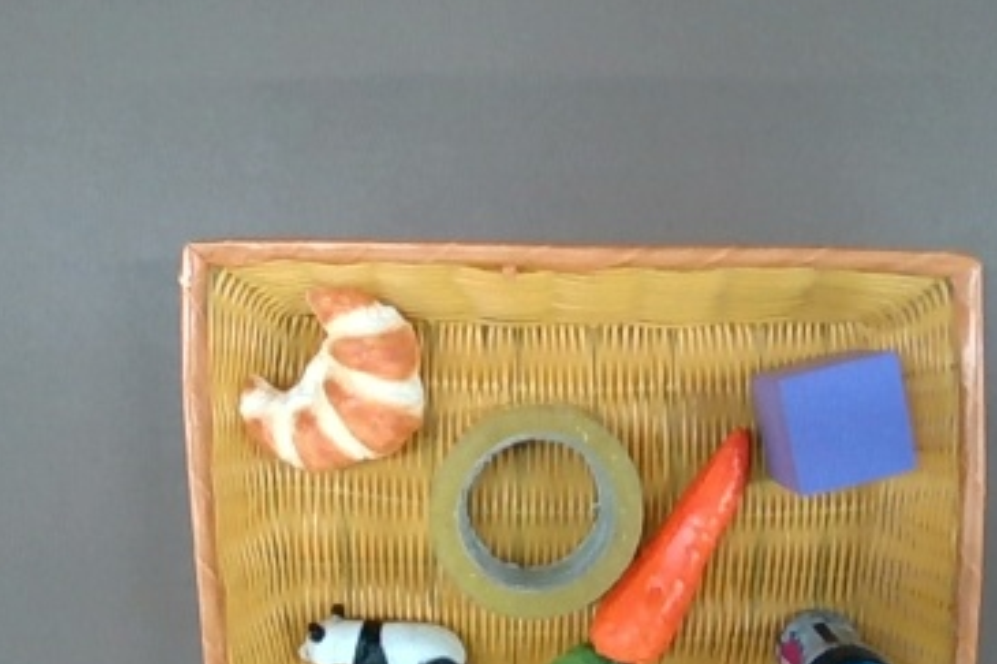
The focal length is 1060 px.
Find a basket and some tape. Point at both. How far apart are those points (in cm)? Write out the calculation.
Basket: pixel (646, 334), depth ≈ 58.2 cm
Tape: pixel (517, 591), depth ≈ 55.5 cm
Offset across the image ≈ 15.5 cm
Depth offset = 58.2 − 55.5 = 2.7 cm
Total distance = √(offset across the image² + depth offset²) = √(15.5² + 2.7²) = 15.7 cm
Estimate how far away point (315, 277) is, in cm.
53.8
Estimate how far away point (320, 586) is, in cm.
60.2
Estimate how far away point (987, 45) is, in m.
0.564
